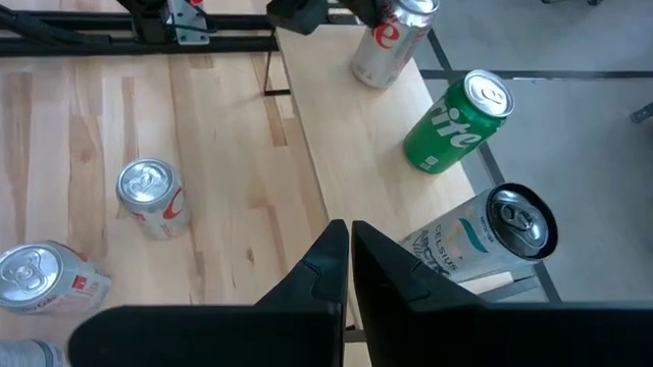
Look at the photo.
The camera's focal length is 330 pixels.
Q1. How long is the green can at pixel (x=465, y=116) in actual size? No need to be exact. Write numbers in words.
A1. Thirteen centimetres

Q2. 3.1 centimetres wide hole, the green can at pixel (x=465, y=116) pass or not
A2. No

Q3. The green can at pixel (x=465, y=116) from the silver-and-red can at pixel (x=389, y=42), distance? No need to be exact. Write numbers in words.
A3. Thirteen centimetres

